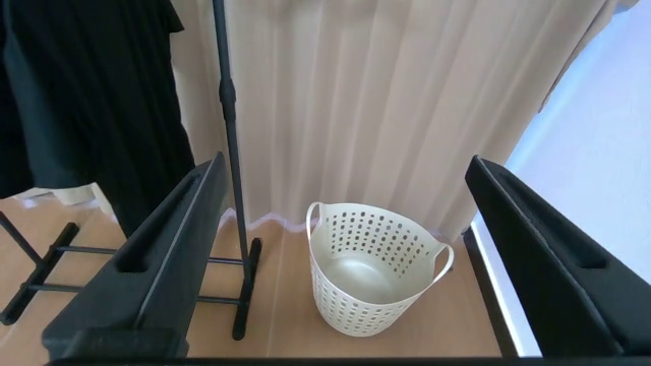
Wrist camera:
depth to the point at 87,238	1.23 meters
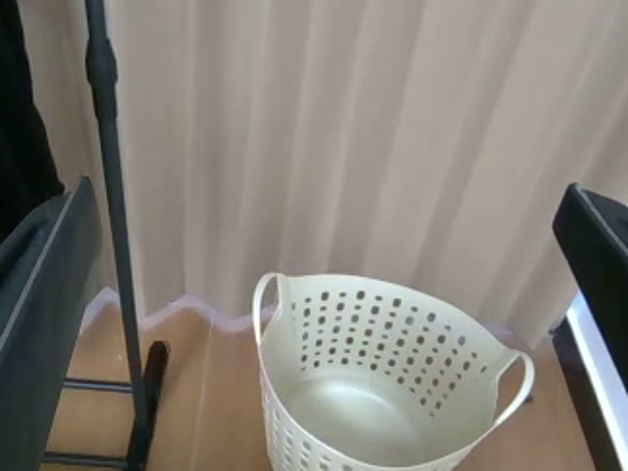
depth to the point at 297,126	1.14 meters
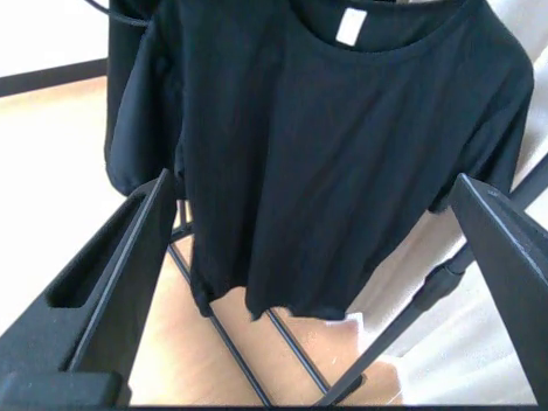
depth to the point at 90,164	1.45 meters
